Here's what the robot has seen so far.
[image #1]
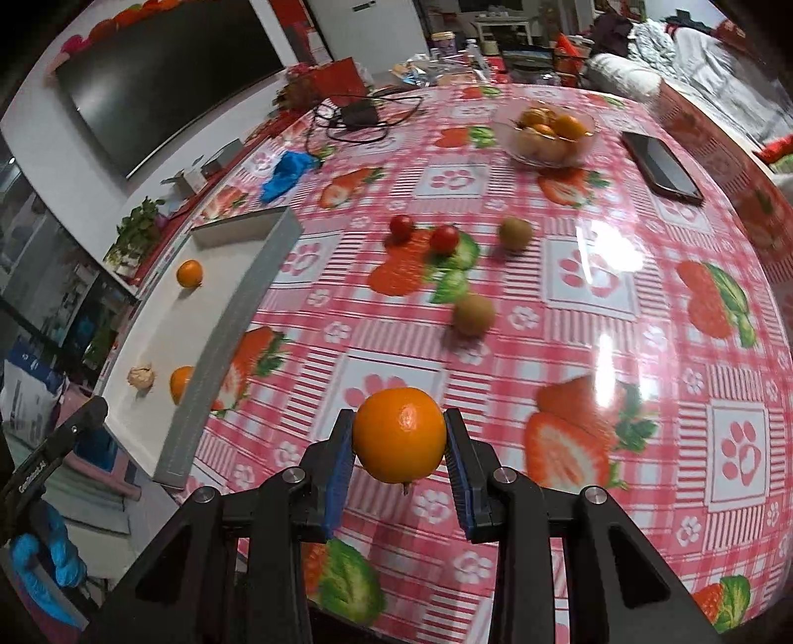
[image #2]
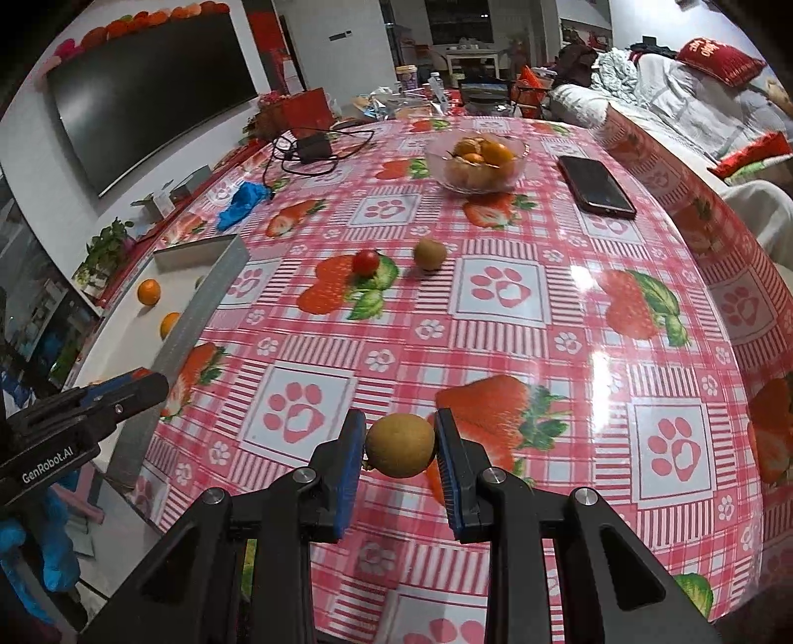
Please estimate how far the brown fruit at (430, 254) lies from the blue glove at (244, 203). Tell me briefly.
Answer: Straight line: 36.0 centimeters.
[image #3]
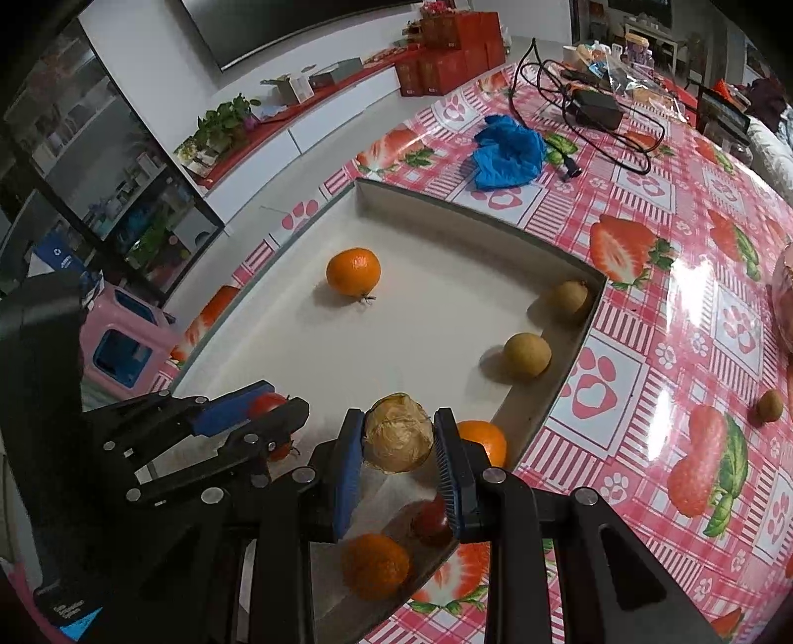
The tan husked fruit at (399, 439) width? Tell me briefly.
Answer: About 2.4 centimeters.
